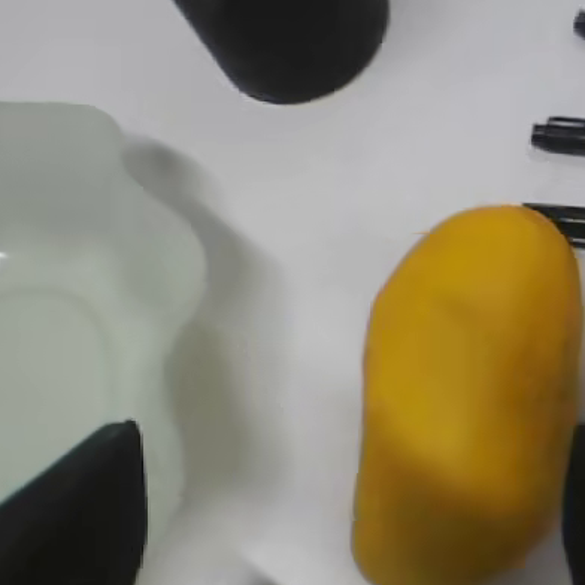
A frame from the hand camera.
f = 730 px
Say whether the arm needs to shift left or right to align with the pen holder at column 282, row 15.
Left
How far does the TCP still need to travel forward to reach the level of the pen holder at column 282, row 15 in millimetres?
178mm
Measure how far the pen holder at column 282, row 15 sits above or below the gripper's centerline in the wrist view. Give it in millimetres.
Up 70mm
